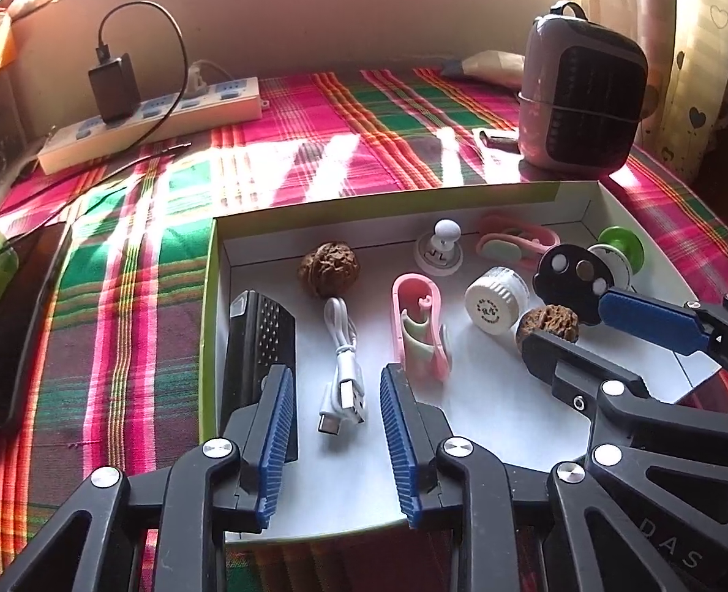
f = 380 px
How far off is pixel (274, 12) from whoever took this picture? Roughly is fine.
Answer: 0.39 metres.
How far off is pixel (450, 502) from whoever took this picture? Roughly is fine.
Answer: 0.07 metres.
How far off is pixel (380, 554) from whoever took this picture? Roughly is fine.
Answer: 0.11 metres.
How far off is pixel (375, 21) from whoever took this picture? Roughly is fine.
Answer: 0.43 metres.
How far off is pixel (599, 138) from whoever took this picture? Roughly is fine.
Answer: 0.25 metres.
How far off is pixel (359, 148) from whoever took this picture? Roughly is fine.
Answer: 0.29 metres.
